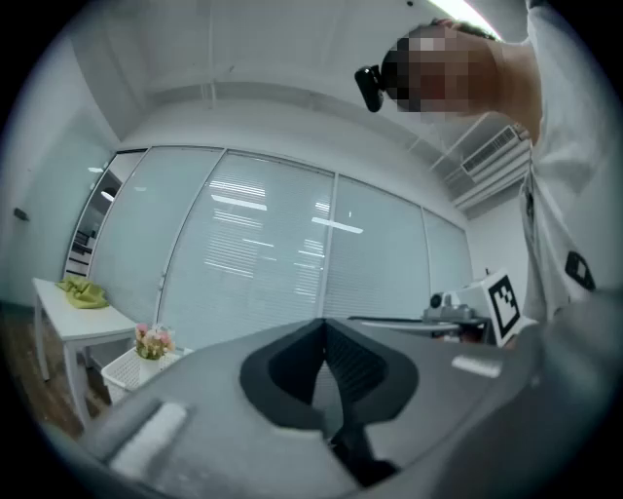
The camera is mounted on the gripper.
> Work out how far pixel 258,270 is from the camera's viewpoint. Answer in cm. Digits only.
97.4
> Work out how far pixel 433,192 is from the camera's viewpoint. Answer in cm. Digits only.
164.2
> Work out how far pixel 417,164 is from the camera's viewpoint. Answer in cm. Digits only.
174.1
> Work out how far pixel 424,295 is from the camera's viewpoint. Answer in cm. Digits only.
118.6
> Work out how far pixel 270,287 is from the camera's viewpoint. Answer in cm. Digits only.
95.8
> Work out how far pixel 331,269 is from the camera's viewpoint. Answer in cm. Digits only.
108.5
